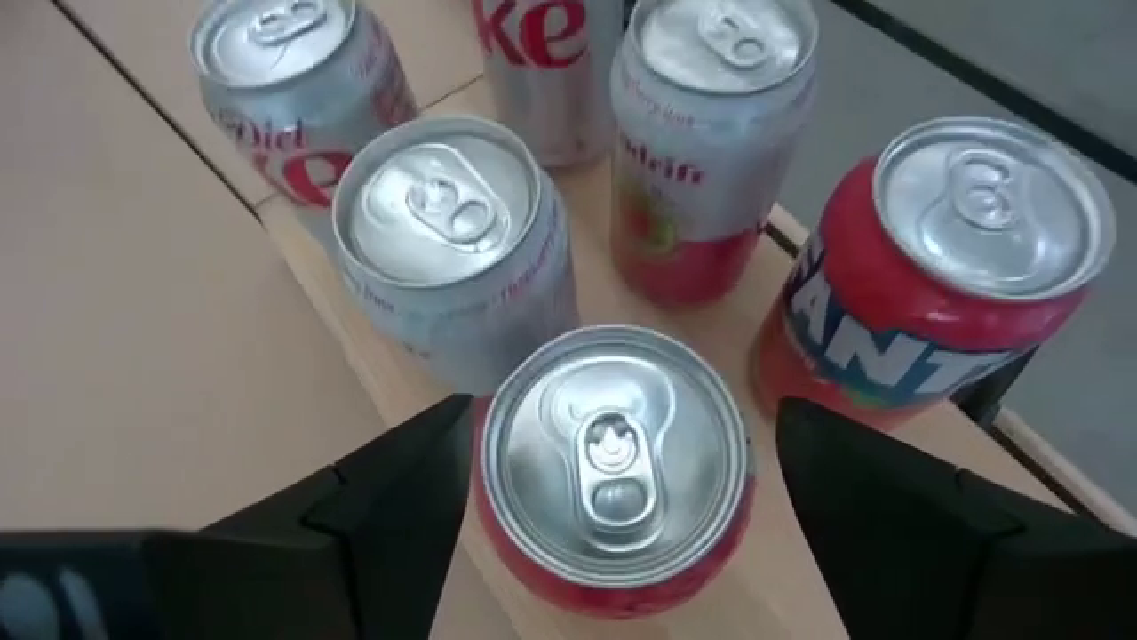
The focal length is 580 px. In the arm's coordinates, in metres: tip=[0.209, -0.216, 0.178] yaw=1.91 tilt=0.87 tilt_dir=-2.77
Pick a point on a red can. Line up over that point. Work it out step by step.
Red can: at (613, 454)
Going straight down, the gripper lands at: (630, 442)
Error right in the image: about -0.003 m
Error up in the image: about -0.002 m
Image right, in the arm's axes = (cos(yaw), sin(yaw)) = (cos(1.91), sin(1.91)) = (-0.333, 0.943)
Image up, in the arm's axes = (-sin(yaw), cos(yaw)) = (-0.943, -0.333)
Move = error right * image right + error up * image up = -0.003 * (-0.333, 0.943) + (-0.002) * (-0.943, -0.333) = (0.003, -0.002) m
New position = tip + move = (0.209, -0.216) + (0.003, -0.002) = (0.212, -0.218) m
Distance to move = sqrt(0.003^2 + (-0.002)^2) = 0.004 m
Lined up already (within 0.02 m)? 0.004 < 0.02, so yes
